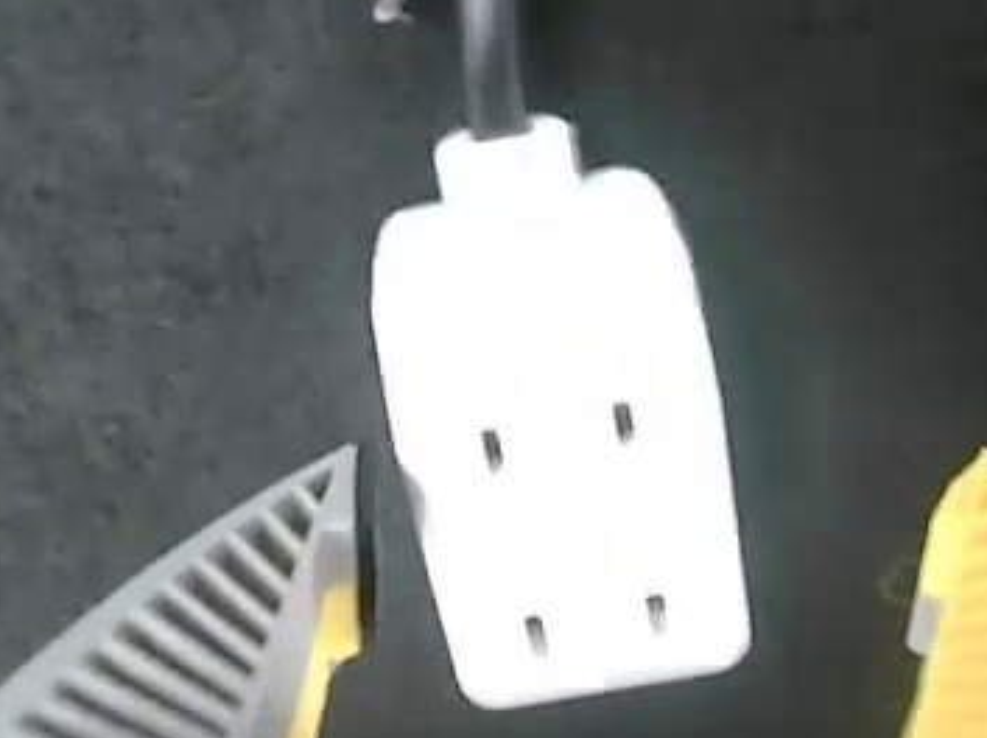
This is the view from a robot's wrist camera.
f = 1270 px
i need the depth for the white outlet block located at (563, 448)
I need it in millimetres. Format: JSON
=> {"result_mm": 108}
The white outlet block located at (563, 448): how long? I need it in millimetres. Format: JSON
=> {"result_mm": 50}
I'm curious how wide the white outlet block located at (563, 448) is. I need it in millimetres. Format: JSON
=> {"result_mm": 28}
